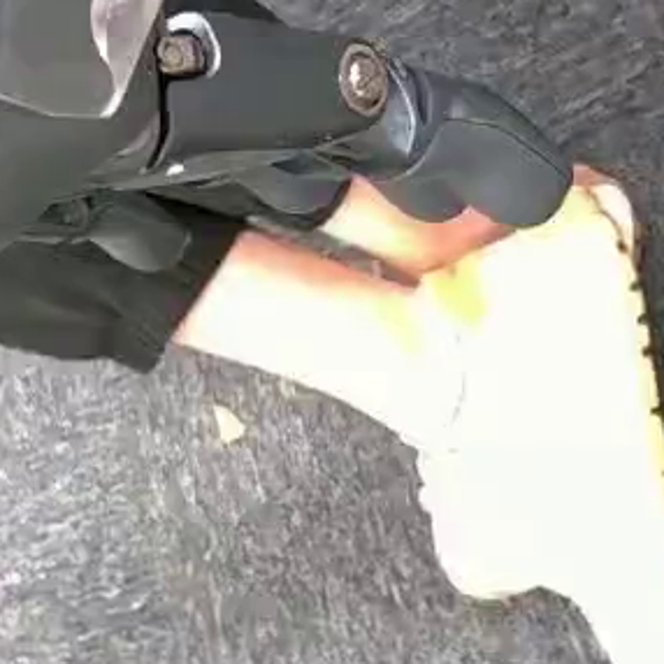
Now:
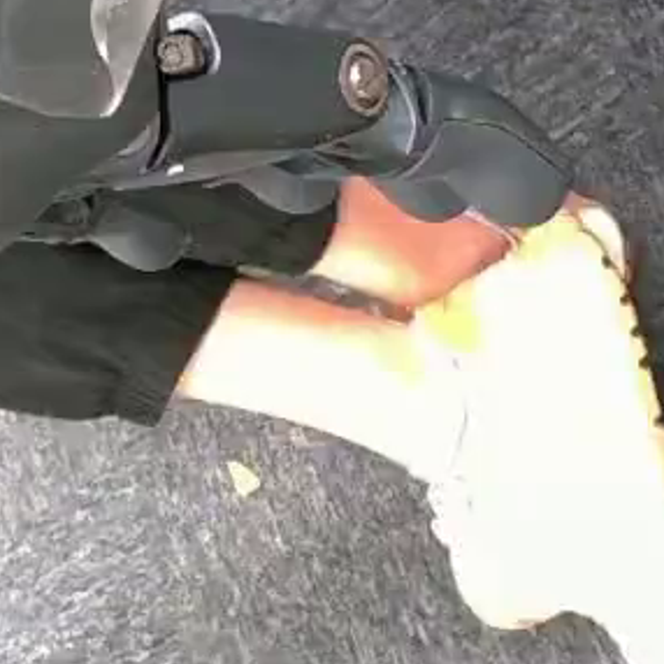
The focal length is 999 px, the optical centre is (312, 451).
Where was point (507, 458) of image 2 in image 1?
[500, 434]
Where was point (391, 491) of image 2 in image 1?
[377, 450]
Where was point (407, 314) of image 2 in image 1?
[413, 279]
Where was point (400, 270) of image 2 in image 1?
[408, 234]
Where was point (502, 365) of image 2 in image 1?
[505, 341]
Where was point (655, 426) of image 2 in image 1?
[652, 415]
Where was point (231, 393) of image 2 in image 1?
[228, 347]
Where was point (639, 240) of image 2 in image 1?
[650, 220]
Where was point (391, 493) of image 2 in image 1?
[377, 452]
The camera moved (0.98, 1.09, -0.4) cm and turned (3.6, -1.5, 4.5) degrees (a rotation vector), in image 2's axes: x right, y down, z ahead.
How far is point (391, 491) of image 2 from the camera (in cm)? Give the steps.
Same point in image 1: (377, 450)
Lens distortion: small
Without the rotation = (377, 450) rotated by (-3.6, 1.5, -4.5) degrees = (406, 507)
Shift in y = 507 - 491 = 16 px
Pixels from centre = 507 - 451 = 56 px
Depth = (focal length · move down - pixels from centre · move ahead) / shift = (999 · 1.09 - 56 · (-0.4)) / 16 = (1088.91 - (-22.4)) / 16 = 1111.31 / 16 = 69.5 cm
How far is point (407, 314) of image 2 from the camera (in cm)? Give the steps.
Same point in image 1: (413, 279)
Lens distortion: small
Without the rotation = (413, 279) rotated by (-3.6, 1.5, -4.5) degrees = (427, 334)
Shift in x = 427 - 407 = 20 px
Pixels from centre = 427 - 312 = 115 px
Depth = (focal length · move right - pixels from centre · move ahead) / shift = (999 · 0.98 - 115 · (-0.4)) / 20 = (979.02 - (-46)) / 20 = 1025.02 / 20 = 51.3 cm
